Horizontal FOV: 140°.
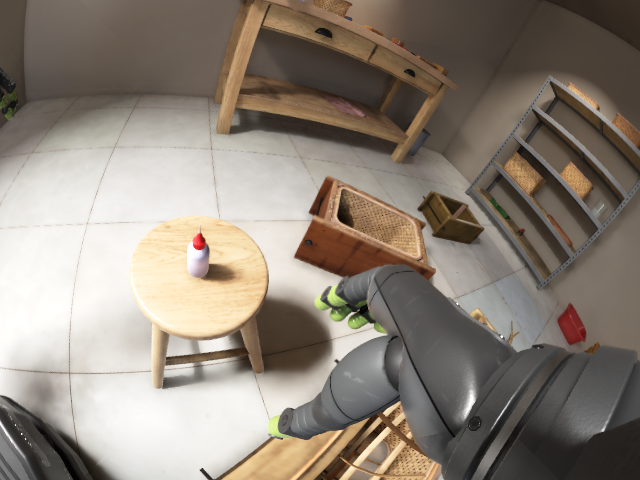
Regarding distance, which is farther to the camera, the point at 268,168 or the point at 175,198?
the point at 268,168

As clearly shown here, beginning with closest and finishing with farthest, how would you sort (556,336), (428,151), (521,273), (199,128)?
(199,128) → (556,336) → (521,273) → (428,151)

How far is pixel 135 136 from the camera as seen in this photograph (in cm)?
101.9

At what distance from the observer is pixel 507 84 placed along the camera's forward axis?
6.711 ft

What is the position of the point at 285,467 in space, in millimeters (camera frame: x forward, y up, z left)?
(302, -359, 54)

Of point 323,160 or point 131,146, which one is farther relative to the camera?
point 323,160

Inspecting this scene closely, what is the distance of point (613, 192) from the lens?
124.3 centimetres

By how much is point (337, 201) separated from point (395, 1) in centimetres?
182.0

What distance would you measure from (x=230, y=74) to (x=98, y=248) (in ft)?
3.209

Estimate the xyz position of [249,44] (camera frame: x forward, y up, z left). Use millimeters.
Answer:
(965, 920, 332)

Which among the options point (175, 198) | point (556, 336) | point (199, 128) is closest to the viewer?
point (175, 198)

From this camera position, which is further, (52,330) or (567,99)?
(567,99)

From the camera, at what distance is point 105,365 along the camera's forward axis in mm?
438

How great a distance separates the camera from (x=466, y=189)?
2.432 m

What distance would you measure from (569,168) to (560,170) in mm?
382

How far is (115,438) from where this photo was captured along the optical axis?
0.338 metres

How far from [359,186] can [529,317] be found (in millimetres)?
1465

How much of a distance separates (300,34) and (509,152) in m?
2.444

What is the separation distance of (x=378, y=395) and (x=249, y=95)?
1433 millimetres

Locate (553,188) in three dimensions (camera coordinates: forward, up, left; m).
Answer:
(1.814, 0.504, -2.285)

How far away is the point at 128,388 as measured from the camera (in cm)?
43.4

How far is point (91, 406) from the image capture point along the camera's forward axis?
1.163 ft

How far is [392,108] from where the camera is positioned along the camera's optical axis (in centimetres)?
222.1
